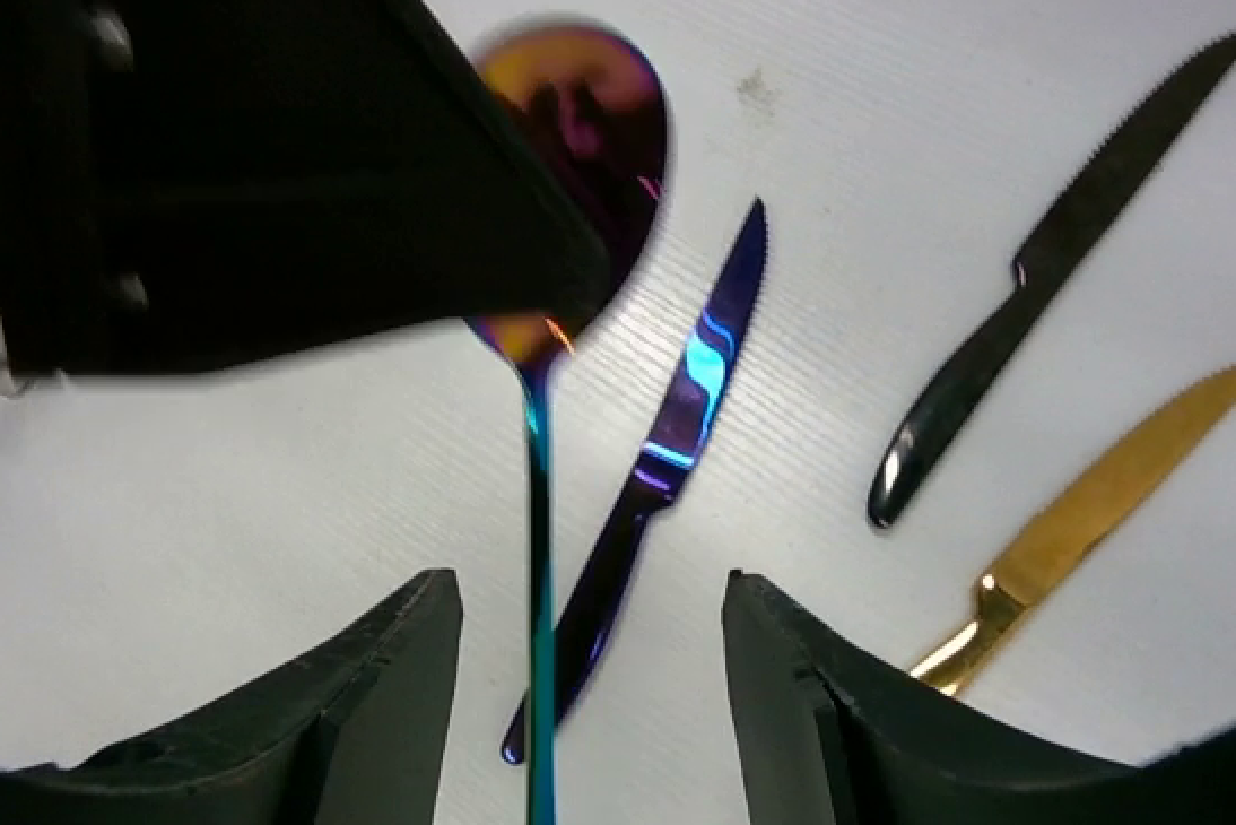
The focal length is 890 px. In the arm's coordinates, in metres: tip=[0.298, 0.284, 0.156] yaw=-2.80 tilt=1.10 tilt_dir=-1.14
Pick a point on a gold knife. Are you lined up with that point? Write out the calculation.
Gold knife: at (1092, 507)
Going straight down, the gripper lands at: (675, 636)
Gap right in the image ≈ 0.131 m
Gap up in the image ≈ 0.038 m
Image right, in the arm's axes = (cos(yaw), sin(yaw)) = (cos(-2.80), sin(-2.80)) = (-0.942, -0.335)
Image up, in the arm's axes = (-sin(yaw), cos(yaw)) = (0.335, -0.942)
Move = gap right × image right + gap up × image up = 0.131 × (-0.942, -0.335) + 0.038 × (0.335, -0.942) = (-0.111, -0.080) m
Goal = tip + move = (0.298, 0.284) + (-0.111, -0.080) = (0.187, 0.204) m
Distance to move = √((-0.111)² + (-0.080)²) = 0.137 m
Lined up (within 0.02 m)? 0.137 ≥ 0.02, so no
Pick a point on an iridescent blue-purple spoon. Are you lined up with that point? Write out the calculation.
Iridescent blue-purple spoon: at (538, 516)
Going straight down, the gripper lands at: (675, 636)
Gap right in the image ≈ -0.047 m
Gap up in the image ≈ 0.042 m
Image right, in the arm's axes = (cos(yaw), sin(yaw)) = (cos(-2.80), sin(-2.80)) = (-0.942, -0.335)
Image up, in the arm's axes = (-sin(yaw), cos(yaw)) = (0.335, -0.942)
Move = gap right × image right + gap up × image up = -0.047 × (-0.942, -0.335) + 0.042 × (0.335, -0.942) = (0.058, -0.024) m
Goal = tip + move = (0.298, 0.284) + (0.058, -0.024) = (0.356, 0.260) m
Distance to move = √(0.058² + (-0.024)²) = 0.063 m
Lined up (within 0.02 m)? 0.063 ≥ 0.02, so no
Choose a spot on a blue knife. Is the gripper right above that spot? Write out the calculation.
Blue knife: at (672, 414)
Going straight down, the gripper lands at: (675, 636)
Gap right in the image ≈ 0.000 m
Gap up in the image ≈ 0.075 m
Image right, in the arm's axes = (cos(yaw), sin(yaw)) = (cos(-2.80), sin(-2.80)) = (-0.942, -0.335)
Image up, in the arm's axes = (-sin(yaw), cos(yaw)) = (0.335, -0.942)
Move = gap right × image right + gap up × image up = 0.000 × (-0.942, -0.335) + 0.075 × (0.335, -0.942) = (0.025, -0.071) m
Goal = tip + move = (0.298, 0.284) + (0.025, -0.071) = (0.323, 0.213) m
Distance to move = √(0.025² + (-0.071)²) = 0.075 m
Lined up (within 0.02 m)? 0.075 ≥ 0.02, so no
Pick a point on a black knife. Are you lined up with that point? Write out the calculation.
Black knife: at (1002, 349)
Going straight down, the gripper lands at: (675, 636)
Gap right in the image ≈ 0.110 m
Gap up in the image ≈ 0.091 m
Image right, in the arm's axes = (cos(yaw), sin(yaw)) = (cos(-2.80), sin(-2.80)) = (-0.942, -0.335)
Image up, in the arm's axes = (-sin(yaw), cos(yaw)) = (0.335, -0.942)
Move = gap right × image right + gap up × image up = 0.110 × (-0.942, -0.335) + 0.091 × (0.335, -0.942) = (-0.073, -0.123) m
Goal = tip + move = (0.298, 0.284) + (-0.073, -0.123) = (0.225, 0.161) m
Distance to move = √((-0.073)² + (-0.123)²) = 0.143 m
Lined up (within 0.02 m)? 0.143 ≥ 0.02, so no
